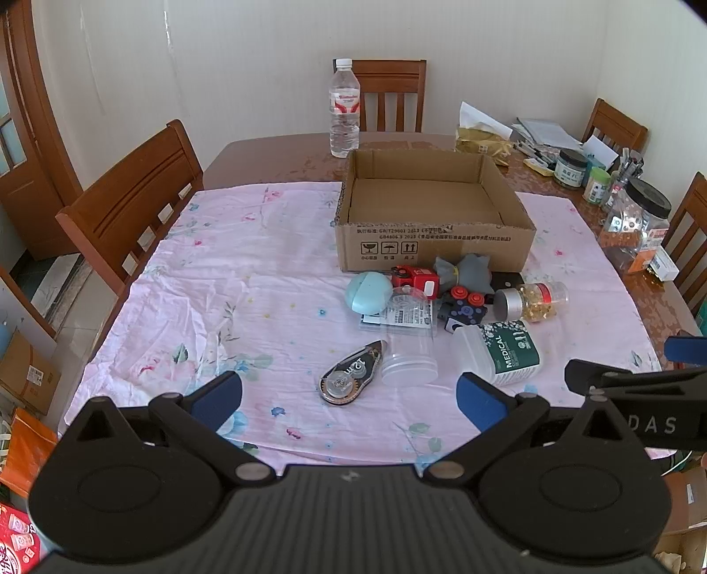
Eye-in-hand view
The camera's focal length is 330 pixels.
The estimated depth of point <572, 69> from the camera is one hundred centimetres.
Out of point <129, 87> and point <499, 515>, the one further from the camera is point <129, 87>.
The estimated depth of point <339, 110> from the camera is fifty-eight centimetres.
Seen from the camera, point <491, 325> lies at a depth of thirty-one centimetres.
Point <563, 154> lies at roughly fifty-six centimetres from the camera.
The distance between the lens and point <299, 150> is seventy-one centimetres.
